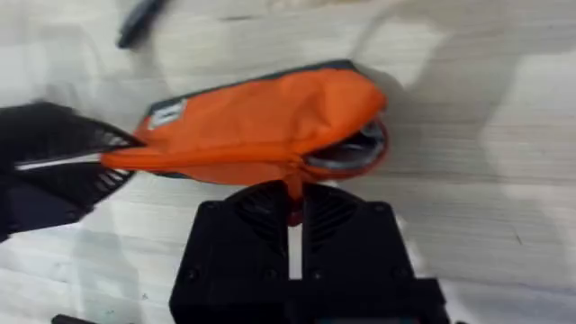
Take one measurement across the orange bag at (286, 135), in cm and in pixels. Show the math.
Real size: about 16.6 cm
Opposite edges: (141, 169), (377, 114)
Size in the image = sqrt((377 - 141)^2 + (169 - 114)^2) = 242 px
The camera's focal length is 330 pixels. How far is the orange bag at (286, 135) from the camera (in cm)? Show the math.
Distance = focal length * real size / size in the image = 330 * 16.6 / 242 = 22.6 cm
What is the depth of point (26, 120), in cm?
22.4
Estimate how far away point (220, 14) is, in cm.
28.2
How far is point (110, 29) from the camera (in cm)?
32.3
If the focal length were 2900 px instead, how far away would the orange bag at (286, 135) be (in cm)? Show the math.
Distance = focal length * real size / size in the image = 2900 * 16.6 / 242 = 198.9 cm
